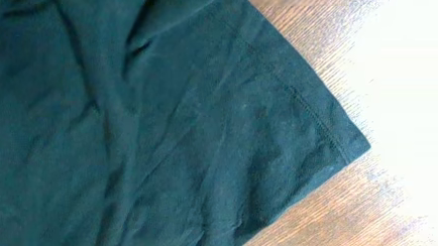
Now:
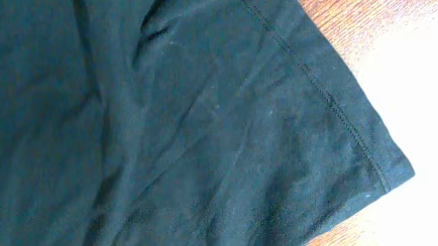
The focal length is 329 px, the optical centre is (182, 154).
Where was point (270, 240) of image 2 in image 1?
[254, 211]
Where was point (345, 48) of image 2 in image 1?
[303, 46]
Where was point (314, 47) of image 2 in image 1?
[276, 48]
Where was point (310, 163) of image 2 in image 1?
[281, 145]
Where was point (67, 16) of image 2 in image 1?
[61, 39]
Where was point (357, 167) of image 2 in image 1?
[321, 146]
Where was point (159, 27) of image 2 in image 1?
[142, 44]
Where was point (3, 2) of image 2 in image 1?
[4, 32]
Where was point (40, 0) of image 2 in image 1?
[36, 27]
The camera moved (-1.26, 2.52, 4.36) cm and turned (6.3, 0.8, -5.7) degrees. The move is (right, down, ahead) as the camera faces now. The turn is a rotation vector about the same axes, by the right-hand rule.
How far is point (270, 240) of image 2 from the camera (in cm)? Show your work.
Same point in image 1: (254, 211)
Lens distortion: small
Corrected for the turn = (254, 211) rotated by (-6.3, -0.8, 5.7) degrees = (243, 256)
Parallax in x = 243 − 270 = -27 px
Pixels from centre = 243 − 182 = 61 px
Depth = (focal length × move right − pixels from centre × move ahead) ÷ parallax = (329 × (-1.26) − 61 × 4.36) ÷ (-27) = (-414.54 − 265.96) ÷ (-27) = -680.5 ÷ (-27) = 25.2 cm
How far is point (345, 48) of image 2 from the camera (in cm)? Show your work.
Same point in image 1: (303, 46)
Lens distortion: small
Corrected for the turn = (303, 46) rotated by (-6.3, -0.8, 5.7) degrees = (303, 97)
Parallax in y = 97 − 48 = 49 px
Pixels from centre = 97 − 154 = -57 px
Depth = (focal length × move down − pixels from centre × move ahead) ÷ parallax = (329 × 2.52 − (-57) × 4.36) ÷ 49 = (829.08 − (-248.52)) ÷ 49 = 1077.6 ÷ 49 = 22.0 cm
